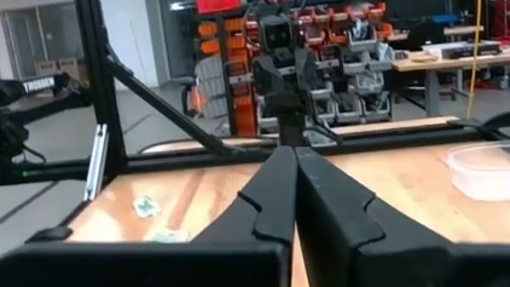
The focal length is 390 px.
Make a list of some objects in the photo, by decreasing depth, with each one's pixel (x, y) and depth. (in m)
1. orange storage bin: [207, 29], 2.900 m
2. orange storage bin: [233, 26], 2.743 m
3. orange storage bin: [384, 30], 2.263 m
4. small crumpled wrapper: [145, 206], 0.620 m
5. small crumpled wrapper: [164, 235], 0.523 m

